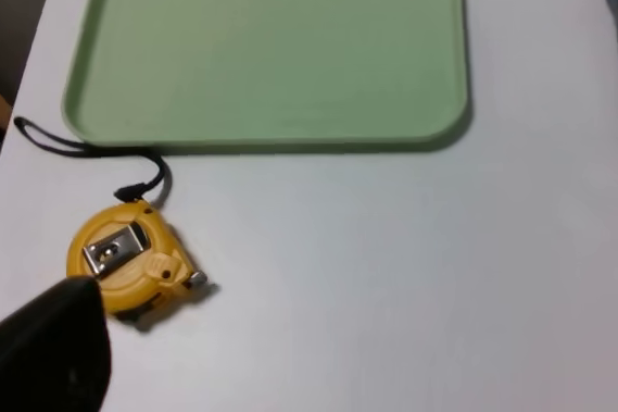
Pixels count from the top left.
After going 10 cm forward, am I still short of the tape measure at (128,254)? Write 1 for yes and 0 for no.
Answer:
1
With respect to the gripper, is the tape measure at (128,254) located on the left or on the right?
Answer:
Hmm, left.
